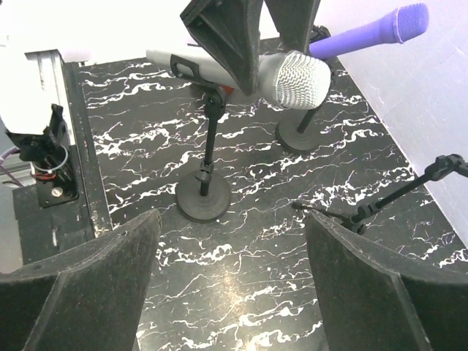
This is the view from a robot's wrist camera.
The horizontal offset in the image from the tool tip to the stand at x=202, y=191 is 62mm to the left.
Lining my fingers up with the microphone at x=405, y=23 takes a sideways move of 240mm to the right.
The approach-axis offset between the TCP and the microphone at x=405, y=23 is 339mm.
